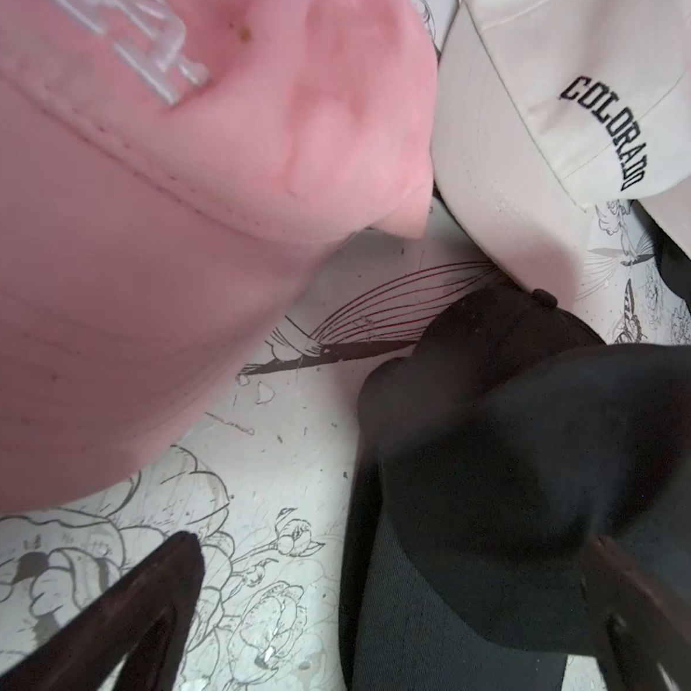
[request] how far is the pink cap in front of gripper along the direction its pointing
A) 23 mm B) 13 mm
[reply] A
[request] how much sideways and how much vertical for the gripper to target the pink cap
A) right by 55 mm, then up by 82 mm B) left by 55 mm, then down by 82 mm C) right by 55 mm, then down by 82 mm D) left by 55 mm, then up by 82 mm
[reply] D
